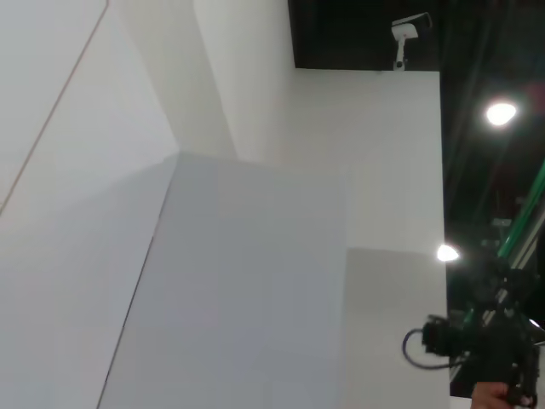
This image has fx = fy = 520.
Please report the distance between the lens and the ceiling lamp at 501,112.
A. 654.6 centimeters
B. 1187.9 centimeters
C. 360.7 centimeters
C. 360.7 centimeters
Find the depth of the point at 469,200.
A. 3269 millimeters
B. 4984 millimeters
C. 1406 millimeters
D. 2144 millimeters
B. 4984 millimeters
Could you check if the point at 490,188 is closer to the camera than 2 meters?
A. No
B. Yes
A. No
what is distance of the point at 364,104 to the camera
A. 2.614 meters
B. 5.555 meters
A. 2.614 meters
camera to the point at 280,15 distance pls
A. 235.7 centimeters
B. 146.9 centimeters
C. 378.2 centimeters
A. 235.7 centimeters
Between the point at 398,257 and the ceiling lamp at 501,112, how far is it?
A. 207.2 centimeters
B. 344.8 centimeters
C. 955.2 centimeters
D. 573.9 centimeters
A. 207.2 centimeters
